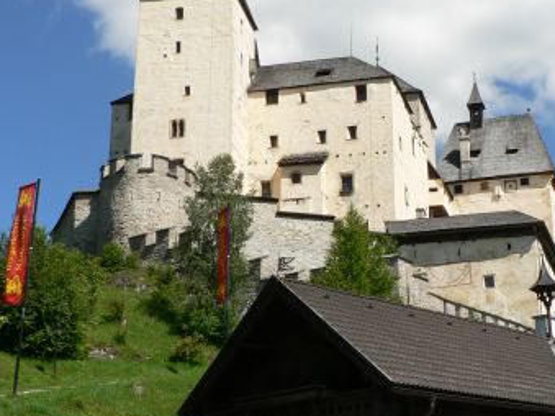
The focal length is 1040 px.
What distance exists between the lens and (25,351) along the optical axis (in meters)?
47.9

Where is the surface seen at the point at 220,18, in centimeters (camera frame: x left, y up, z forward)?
(415, 1381, 7689)

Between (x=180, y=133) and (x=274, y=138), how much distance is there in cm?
749

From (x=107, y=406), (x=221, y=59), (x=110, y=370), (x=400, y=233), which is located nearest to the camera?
(x=107, y=406)

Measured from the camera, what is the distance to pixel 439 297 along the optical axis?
5793cm

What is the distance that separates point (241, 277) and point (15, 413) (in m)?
23.1

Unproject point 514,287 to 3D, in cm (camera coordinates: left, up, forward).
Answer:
(-1381, -463, 6001)

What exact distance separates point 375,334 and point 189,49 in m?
55.4

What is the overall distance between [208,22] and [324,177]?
1422 cm

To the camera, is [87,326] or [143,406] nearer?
[143,406]

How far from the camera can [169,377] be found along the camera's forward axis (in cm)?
4472

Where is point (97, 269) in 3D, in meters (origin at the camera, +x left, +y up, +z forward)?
(9.41, -3.22, 55.87)

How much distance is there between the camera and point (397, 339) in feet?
80.3

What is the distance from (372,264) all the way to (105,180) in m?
24.0

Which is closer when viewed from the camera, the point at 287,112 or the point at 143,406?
the point at 143,406

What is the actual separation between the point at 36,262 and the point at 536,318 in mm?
25814

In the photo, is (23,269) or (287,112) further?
(287,112)

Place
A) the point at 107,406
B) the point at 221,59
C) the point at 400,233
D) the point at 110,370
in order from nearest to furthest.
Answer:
1. the point at 107,406
2. the point at 110,370
3. the point at 400,233
4. the point at 221,59

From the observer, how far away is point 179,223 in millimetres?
68019

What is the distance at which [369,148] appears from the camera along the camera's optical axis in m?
75.4

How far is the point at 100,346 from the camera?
51.1m

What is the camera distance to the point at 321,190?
74431 mm

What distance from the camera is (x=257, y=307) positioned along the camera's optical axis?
2504 cm
